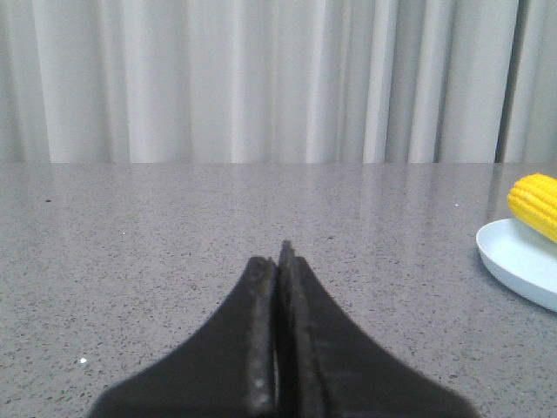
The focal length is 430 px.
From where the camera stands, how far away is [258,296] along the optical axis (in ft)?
0.309

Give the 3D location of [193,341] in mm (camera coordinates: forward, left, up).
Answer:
(74, 15, -26)

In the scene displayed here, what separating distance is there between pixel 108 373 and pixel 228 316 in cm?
20.0

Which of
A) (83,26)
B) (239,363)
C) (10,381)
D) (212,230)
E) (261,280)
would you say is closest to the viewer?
(239,363)

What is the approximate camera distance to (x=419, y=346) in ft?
0.894

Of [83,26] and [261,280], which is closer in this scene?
[261,280]

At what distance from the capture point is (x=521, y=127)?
779 mm

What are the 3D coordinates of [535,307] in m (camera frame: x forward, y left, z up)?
(0.316, -0.189, -0.087)

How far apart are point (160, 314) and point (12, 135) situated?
619 mm

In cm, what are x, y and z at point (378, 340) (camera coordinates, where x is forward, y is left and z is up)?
(27.6, -6.4, -9.7)

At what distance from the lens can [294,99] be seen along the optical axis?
0.744 meters

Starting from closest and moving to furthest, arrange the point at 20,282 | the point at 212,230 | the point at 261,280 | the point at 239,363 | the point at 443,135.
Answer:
the point at 239,363, the point at 261,280, the point at 20,282, the point at 212,230, the point at 443,135

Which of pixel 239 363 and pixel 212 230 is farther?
pixel 212 230

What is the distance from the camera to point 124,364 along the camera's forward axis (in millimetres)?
253

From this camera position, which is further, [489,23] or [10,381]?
[489,23]

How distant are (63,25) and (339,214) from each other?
53.7 centimetres

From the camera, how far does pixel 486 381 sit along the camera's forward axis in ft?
0.798

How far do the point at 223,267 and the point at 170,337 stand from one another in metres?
0.099

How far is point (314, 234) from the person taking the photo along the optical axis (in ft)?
1.463

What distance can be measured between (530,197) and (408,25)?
1.405 feet

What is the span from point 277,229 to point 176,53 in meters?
0.409

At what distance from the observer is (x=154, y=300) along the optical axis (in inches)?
12.55

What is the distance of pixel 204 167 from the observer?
727 mm
